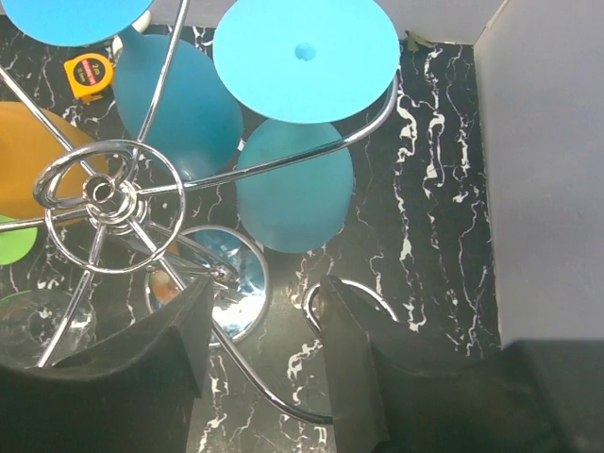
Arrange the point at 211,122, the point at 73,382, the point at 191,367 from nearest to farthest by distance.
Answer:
the point at 73,382 → the point at 191,367 → the point at 211,122

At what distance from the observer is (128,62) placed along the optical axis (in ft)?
0.735

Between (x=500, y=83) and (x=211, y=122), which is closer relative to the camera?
(x=211, y=122)

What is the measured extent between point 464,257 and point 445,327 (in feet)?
0.295

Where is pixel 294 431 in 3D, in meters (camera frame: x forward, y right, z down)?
(0.448, -0.009, 0.226)

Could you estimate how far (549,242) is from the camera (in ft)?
1.401

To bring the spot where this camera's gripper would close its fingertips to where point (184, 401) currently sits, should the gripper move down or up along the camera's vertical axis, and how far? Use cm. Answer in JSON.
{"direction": "down", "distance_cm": 2.5}

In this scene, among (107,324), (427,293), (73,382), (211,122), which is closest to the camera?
(73,382)

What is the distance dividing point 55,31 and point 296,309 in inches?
14.85

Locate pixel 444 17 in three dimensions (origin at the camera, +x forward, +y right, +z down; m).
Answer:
(0.555, 0.186, -0.276)

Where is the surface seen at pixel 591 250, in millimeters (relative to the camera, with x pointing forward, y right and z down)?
(371, 249, 21)

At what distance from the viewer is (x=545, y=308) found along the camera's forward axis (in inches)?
16.96

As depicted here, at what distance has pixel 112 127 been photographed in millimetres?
502

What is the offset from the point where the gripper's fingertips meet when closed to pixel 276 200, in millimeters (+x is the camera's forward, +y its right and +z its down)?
(101, 3, -35)

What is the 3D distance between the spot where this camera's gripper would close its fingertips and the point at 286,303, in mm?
339

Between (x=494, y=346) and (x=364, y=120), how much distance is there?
1.058ft

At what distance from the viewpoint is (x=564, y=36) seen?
42.2 cm

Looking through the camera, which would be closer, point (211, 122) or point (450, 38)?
point (211, 122)

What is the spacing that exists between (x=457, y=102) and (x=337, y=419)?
0.549 meters

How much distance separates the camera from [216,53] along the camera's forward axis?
165 millimetres

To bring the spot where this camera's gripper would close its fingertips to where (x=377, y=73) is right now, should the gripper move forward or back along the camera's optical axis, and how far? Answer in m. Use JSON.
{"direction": "forward", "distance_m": 0.019}

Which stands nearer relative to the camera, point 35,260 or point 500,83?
point 35,260

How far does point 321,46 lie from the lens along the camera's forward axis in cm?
16.8

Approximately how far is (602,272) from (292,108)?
0.332m

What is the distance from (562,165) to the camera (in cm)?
41.1

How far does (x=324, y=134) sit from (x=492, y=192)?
15.36 inches

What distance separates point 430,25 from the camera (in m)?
0.568
